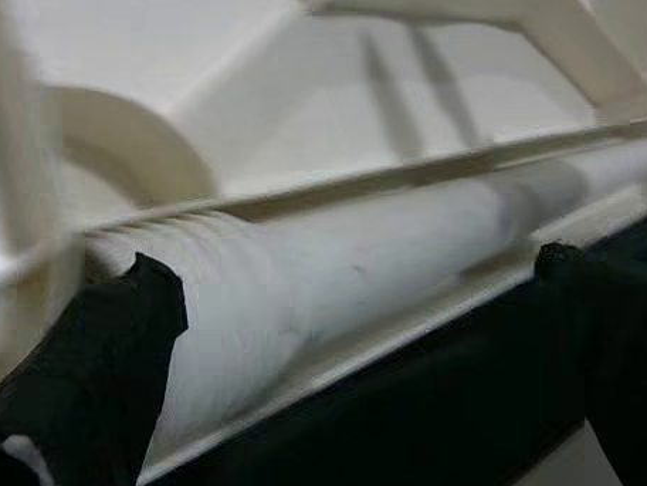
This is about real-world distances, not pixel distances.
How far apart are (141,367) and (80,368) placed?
0.016 metres

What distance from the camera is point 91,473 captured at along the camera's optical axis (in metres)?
0.068

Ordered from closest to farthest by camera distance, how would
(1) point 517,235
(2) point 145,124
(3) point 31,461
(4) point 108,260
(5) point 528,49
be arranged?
(3) point 31,461
(4) point 108,260
(2) point 145,124
(1) point 517,235
(5) point 528,49

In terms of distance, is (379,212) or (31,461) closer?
(31,461)

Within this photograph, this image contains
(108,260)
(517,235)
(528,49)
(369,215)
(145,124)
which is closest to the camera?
(108,260)

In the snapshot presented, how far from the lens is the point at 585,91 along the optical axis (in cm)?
36.0

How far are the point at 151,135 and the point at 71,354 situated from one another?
0.262 feet

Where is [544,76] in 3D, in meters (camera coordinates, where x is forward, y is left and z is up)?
(0.329, -0.127, 0.096)

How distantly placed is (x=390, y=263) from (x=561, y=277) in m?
0.075

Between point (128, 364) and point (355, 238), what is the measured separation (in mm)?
94

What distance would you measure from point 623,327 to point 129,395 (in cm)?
6.9

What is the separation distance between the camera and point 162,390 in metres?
0.094

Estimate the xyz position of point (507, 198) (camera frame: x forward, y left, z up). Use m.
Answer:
(0.217, -0.069, 0.017)

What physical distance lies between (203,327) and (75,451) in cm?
4.6

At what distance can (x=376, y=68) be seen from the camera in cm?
22.1

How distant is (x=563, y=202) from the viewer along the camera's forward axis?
254 millimetres

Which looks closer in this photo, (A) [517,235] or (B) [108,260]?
(B) [108,260]

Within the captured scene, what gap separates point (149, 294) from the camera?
87mm

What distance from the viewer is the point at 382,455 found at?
0.203 metres

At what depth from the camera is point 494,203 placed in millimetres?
211

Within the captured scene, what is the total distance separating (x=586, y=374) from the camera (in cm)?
9.0

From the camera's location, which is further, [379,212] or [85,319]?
[379,212]

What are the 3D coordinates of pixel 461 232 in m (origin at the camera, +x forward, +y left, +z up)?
(0.196, -0.046, 0.004)
